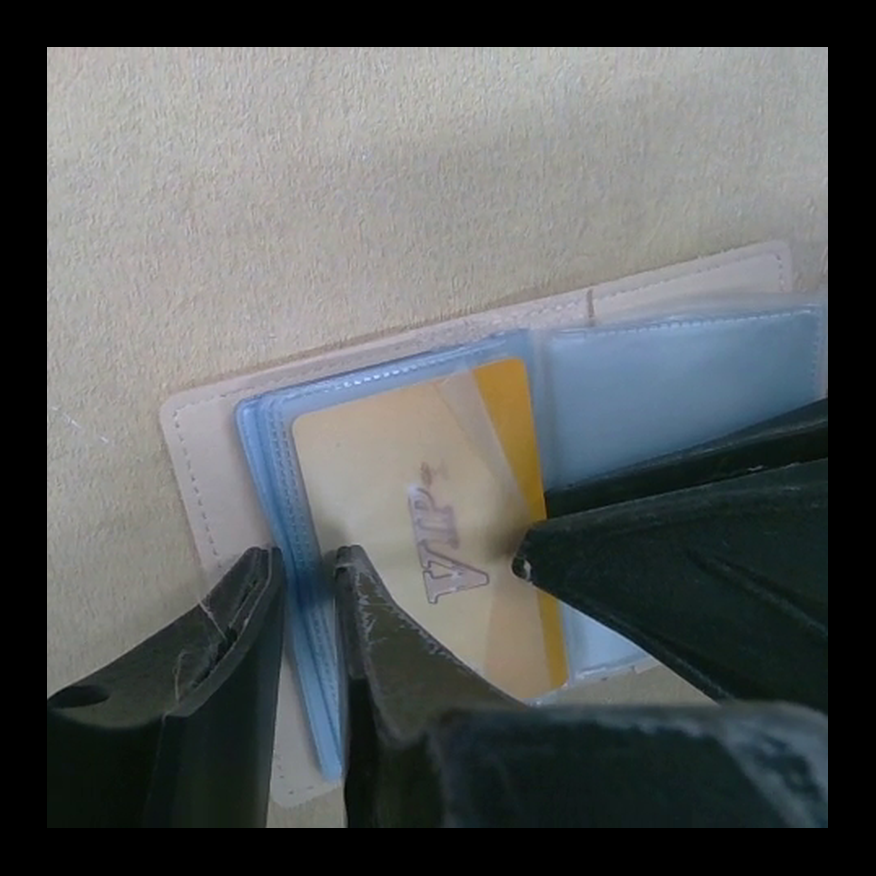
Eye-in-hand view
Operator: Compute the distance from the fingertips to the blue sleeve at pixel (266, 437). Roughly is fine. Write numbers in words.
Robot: One inch.
